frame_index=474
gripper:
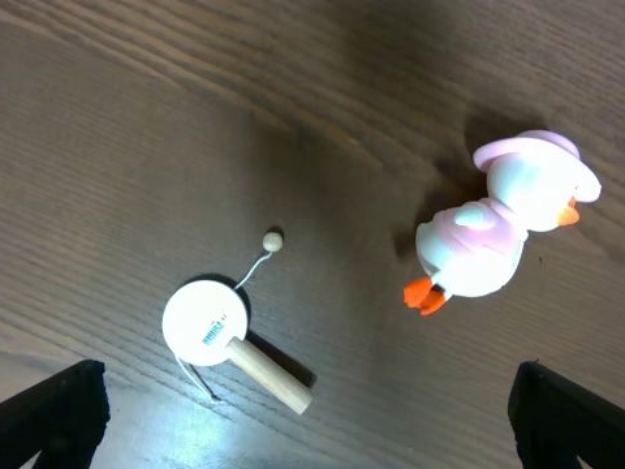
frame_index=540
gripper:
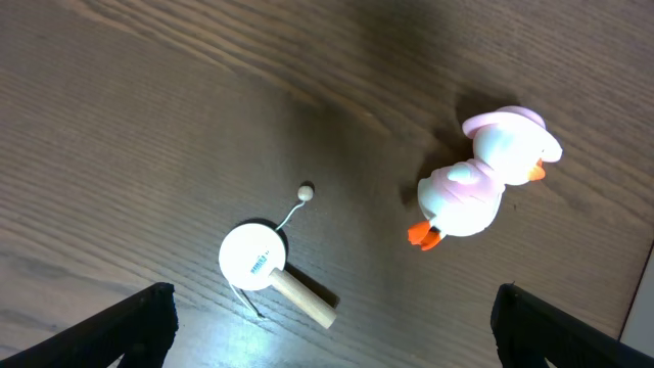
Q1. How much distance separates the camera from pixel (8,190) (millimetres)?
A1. About 252 millimeters.

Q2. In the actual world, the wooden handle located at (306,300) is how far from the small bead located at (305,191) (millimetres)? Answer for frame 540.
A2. About 81 millimeters.

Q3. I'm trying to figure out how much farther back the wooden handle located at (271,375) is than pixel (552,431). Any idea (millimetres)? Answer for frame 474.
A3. About 170 millimeters.

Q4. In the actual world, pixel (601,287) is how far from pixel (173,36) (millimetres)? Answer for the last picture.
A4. About 410 millimeters.

